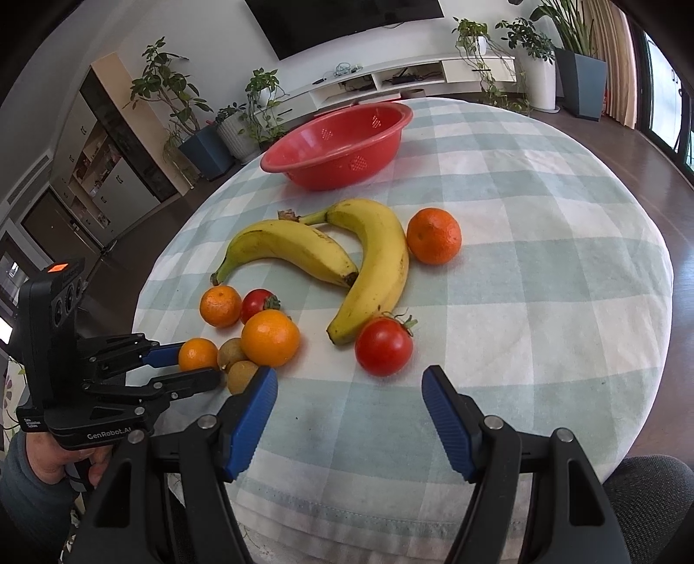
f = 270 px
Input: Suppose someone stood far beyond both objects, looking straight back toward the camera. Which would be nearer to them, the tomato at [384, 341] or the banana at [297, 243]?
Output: the banana
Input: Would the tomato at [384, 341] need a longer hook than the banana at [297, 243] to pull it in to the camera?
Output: no
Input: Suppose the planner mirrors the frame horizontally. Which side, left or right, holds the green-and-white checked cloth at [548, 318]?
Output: left
